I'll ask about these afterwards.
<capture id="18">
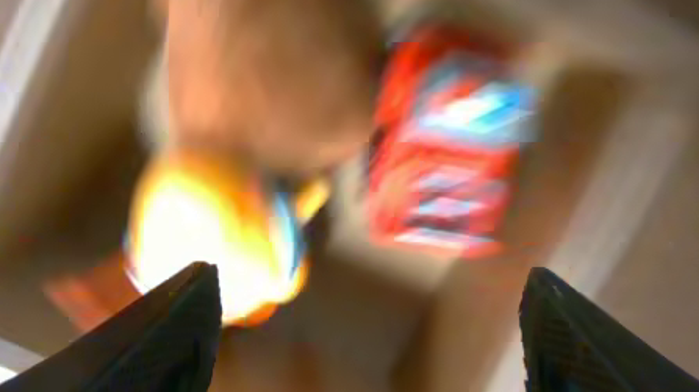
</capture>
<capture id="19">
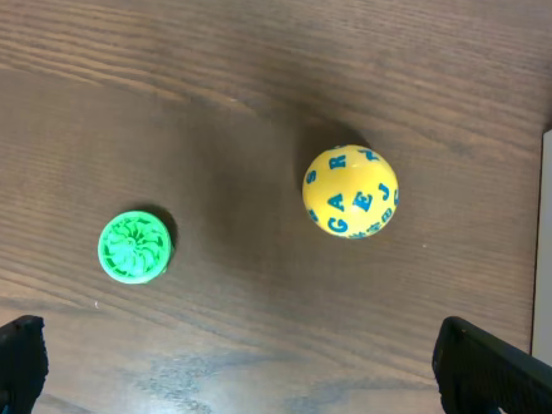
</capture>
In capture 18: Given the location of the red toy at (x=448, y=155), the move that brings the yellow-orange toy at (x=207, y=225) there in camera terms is 88 millimetres to the right, 26 millimetres up and 3 millimetres forward.
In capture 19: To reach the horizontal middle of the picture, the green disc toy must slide right.
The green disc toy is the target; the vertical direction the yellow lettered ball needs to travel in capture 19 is down.
